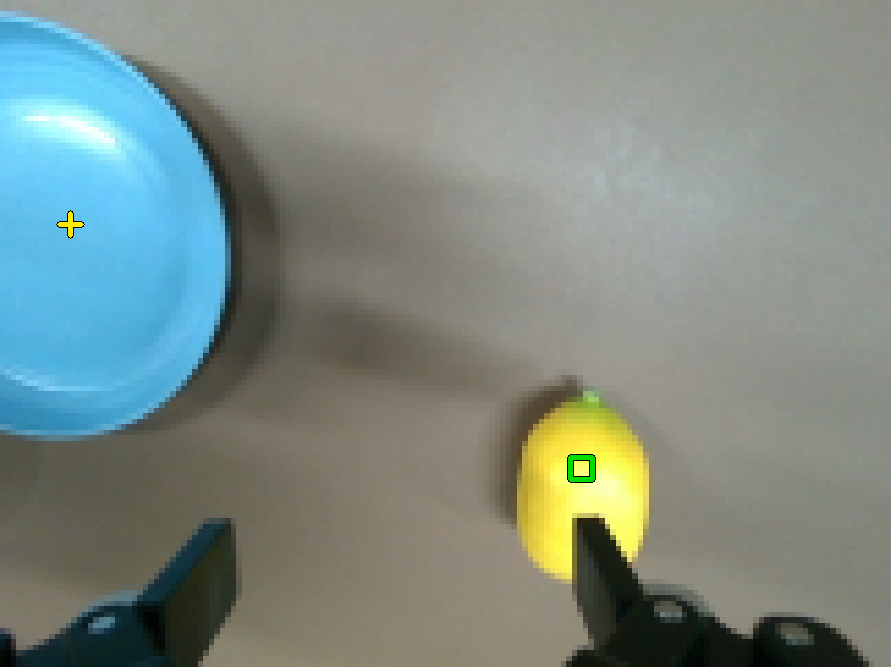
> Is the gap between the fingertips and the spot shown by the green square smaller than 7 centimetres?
no
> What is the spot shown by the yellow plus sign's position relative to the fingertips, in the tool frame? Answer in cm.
left by 17.5 centimetres, up by 9.0 centimetres, forward by 13.4 centimetres
